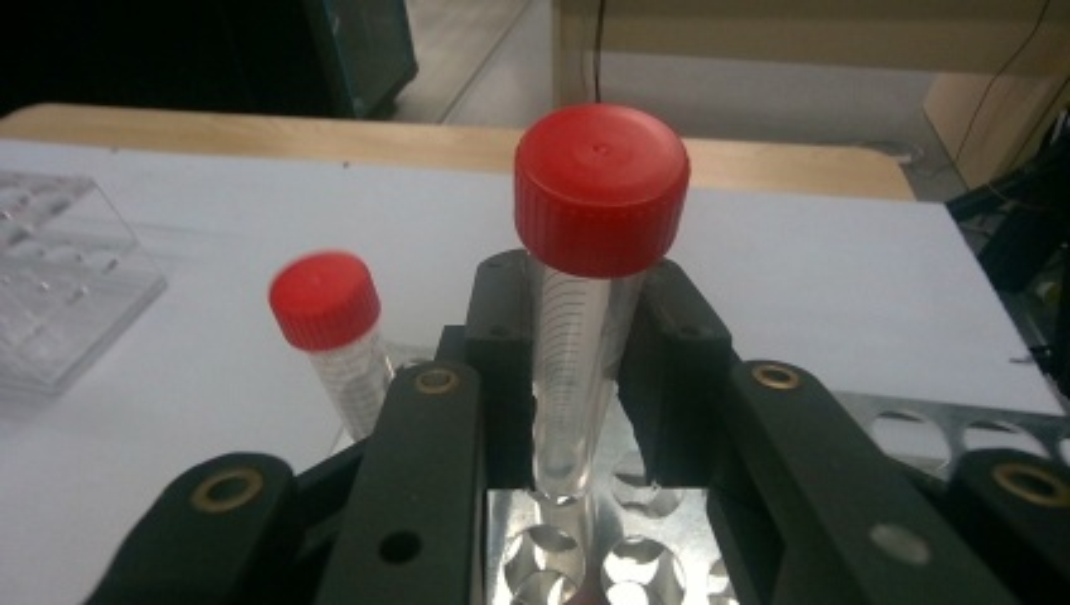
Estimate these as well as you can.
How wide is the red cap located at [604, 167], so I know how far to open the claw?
2.0 centimeters
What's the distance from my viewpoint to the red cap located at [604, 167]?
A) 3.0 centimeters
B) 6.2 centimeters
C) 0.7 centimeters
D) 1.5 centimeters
B
